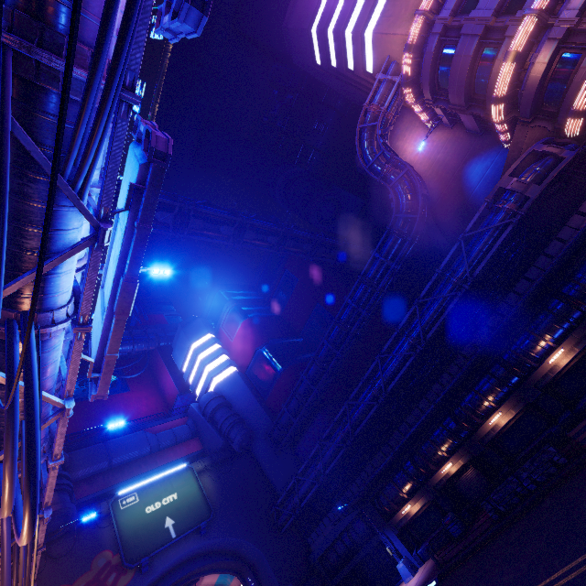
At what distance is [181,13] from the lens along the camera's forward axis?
15.8 ft

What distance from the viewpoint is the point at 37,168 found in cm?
493

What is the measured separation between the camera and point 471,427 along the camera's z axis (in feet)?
64.5

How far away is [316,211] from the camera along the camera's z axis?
42750 mm

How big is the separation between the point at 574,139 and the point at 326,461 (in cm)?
2977

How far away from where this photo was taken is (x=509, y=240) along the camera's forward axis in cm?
1816

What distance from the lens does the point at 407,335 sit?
2164 centimetres

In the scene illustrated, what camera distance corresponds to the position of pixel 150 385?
1981 inches

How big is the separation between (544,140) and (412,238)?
32.6 feet

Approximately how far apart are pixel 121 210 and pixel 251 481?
114 ft

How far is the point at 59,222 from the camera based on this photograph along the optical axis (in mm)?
5559

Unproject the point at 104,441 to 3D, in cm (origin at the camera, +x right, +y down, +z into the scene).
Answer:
(-2001, 1582, 3116)

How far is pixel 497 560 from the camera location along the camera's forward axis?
1286cm

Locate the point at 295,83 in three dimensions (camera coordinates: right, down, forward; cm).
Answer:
(46, -4220, 5909)

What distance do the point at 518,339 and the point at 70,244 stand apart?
22.4 metres

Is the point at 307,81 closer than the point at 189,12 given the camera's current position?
No

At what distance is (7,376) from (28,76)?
5170mm

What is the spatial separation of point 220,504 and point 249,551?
488 centimetres

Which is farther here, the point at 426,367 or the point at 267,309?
the point at 267,309

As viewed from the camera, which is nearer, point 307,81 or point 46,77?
point 46,77

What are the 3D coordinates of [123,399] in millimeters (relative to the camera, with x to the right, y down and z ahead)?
(-26557, 16679, 45812)

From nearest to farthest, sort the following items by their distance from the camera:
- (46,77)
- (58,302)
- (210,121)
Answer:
(46,77)
(58,302)
(210,121)

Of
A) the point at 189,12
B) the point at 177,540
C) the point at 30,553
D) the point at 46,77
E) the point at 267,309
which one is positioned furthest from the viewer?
the point at 267,309
